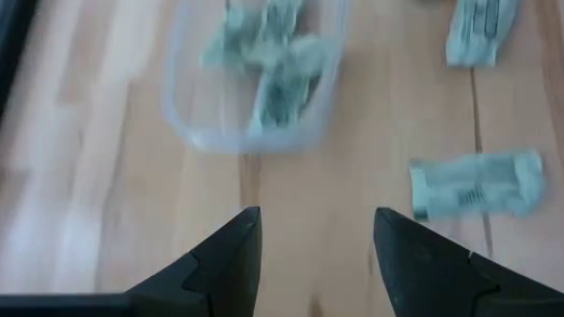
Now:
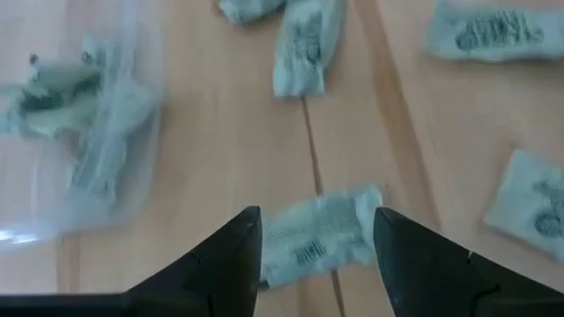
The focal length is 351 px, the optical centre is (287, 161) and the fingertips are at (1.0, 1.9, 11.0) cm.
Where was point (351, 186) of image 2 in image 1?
[510, 149]
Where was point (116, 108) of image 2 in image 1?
[299, 57]
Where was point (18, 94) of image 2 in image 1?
[223, 33]
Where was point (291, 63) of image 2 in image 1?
[467, 37]
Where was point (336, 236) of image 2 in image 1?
[496, 187]
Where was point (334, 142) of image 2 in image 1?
[498, 110]
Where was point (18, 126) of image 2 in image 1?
[223, 57]
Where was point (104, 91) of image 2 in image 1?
[287, 41]
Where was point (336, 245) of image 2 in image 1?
[495, 194]
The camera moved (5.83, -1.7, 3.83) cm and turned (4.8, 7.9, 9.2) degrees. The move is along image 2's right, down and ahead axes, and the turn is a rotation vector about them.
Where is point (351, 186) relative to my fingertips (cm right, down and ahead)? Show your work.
In image 1: (510, 149)
Lens distortion: small
Corrected for the turn = (510, 149) rotated by (-4.8, -7.9, -9.2) degrees = (445, 149)
Parallax in x = 445 − 351 = 94 px
Pixels from centre = 445 − 287 = 158 px
Depth = (focal length × move right − pixels from centre × move ahead) ÷ parallax = (351 × 5.83 − 158 × 3.83) ÷ 94 = (2046.33 − 605.14) ÷ 94 = 1441.19 ÷ 94 = 15.3 cm
Right of the camera = (x − centre x) × depth ÷ focal length = (351 − 287) × 15.3 ÷ 351 = 2.8 cm
Down from the camera = (y − centre y) × depth ÷ focal length = (186 − 161) × 15.3 ÷ 351 = 1.1 cm
From the fingertips = (right, down, depth) − fingertips = (2.8, 1.1, 15.3) − (1.0, 1.9, 11.0) = (1.8, -0.8, 4.3) cm
Would the fingertips close on that exact spot? no
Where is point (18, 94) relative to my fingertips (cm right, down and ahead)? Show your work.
In image 1: (223, 33)
Lens distortion: small
Corrected for the turn = (223, 33) rotated by (-4.8, -7.9, -9.2) degrees = (156, 77)
Parallax in x = 156 − 18 = 138 px
Pixels from centre = 156 − 287 = -131 px
Depth = (focal length × move right − pixels from centre × move ahead) ÷ parallax = (351 × 5.83 − (-131) × 3.83) ÷ 138 = (2046.33 − (-501.73)) ÷ 138 = 2548.06 ÷ 138 = 18.5 cm
Right of the camera = (x − centre x) × depth ÷ focal length = (18 − 287) × 18.5 ÷ 351 = -14.2 cm
Down from the camera = (y − centre y) × depth ÷ focal length = (94 − 161) × 18.5 ÷ 351 = -3.5 cm
From the fingertips = (right, down, depth) − fingertips = (-14.2, -3.5, 18.5) − (1.0, 1.9, 11.0) = (-15.2, -5.4, 7.5) cm
Would the fingertips close on that exact spot? no
